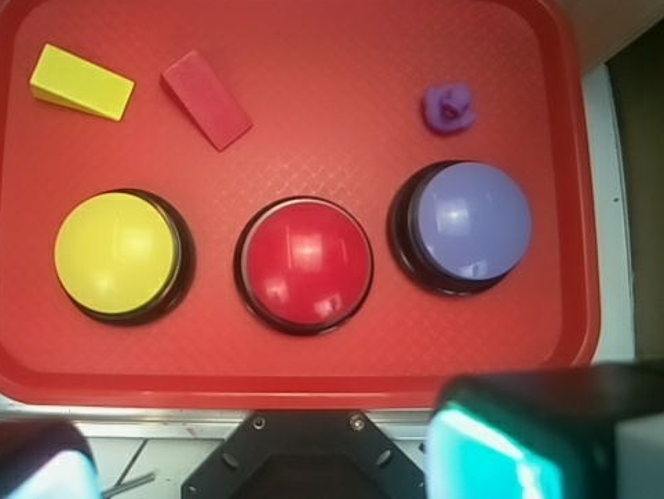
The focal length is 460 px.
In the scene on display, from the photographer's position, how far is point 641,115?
1.073 feet

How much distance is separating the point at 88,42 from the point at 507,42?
291 millimetres

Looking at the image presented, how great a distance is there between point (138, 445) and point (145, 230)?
0.449ft

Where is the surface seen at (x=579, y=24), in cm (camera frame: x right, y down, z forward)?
(17.2, -15.6, 33.0)

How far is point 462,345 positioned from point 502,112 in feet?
0.528

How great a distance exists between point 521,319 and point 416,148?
13.2cm

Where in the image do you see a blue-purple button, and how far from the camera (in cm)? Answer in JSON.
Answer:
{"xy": [466, 219], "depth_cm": 27.3}

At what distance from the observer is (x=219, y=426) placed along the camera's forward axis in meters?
0.273

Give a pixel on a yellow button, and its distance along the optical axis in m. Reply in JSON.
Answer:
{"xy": [116, 252], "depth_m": 0.242}

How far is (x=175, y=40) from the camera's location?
302 mm

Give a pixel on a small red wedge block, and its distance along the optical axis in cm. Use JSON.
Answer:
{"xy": [207, 99], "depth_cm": 28.5}

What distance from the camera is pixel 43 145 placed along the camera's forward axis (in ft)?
0.916

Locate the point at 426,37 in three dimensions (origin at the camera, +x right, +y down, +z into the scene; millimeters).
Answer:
(65, -146, 328)

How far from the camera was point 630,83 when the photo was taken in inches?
13.15

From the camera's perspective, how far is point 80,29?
0.293m

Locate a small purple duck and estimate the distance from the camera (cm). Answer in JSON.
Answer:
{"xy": [451, 109], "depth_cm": 30.6}

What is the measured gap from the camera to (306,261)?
0.860 feet

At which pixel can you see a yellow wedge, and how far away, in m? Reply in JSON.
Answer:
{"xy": [81, 82], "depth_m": 0.276}

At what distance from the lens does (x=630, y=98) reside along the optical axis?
33.5cm

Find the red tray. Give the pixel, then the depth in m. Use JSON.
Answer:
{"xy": [277, 360], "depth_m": 0.282}
